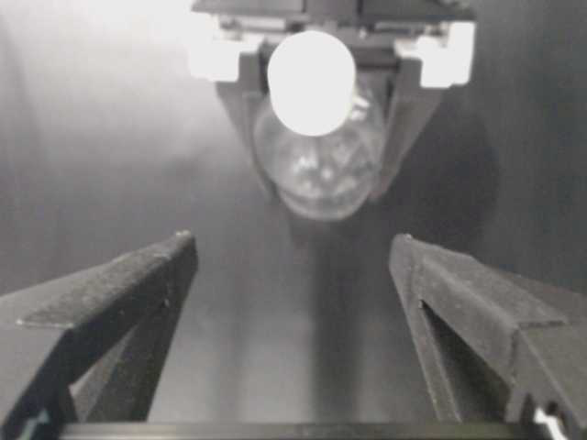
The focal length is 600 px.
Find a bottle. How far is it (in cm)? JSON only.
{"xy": [318, 133], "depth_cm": 24.3}
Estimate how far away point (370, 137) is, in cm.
29.5
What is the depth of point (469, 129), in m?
0.416
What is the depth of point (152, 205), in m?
0.433
